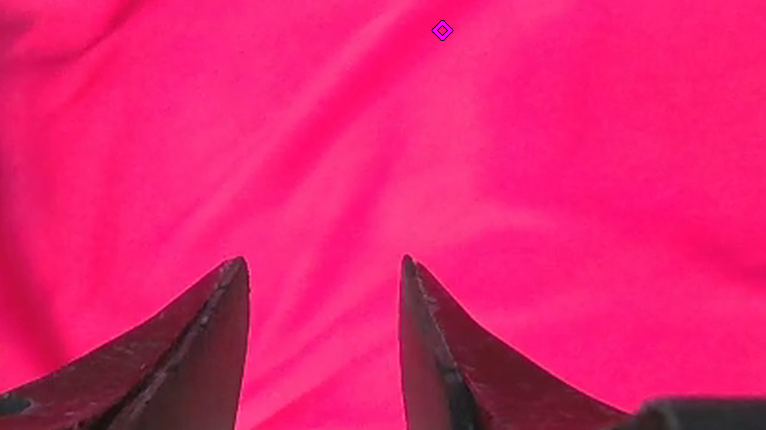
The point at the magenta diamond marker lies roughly 4.6 inches from the fingertips.
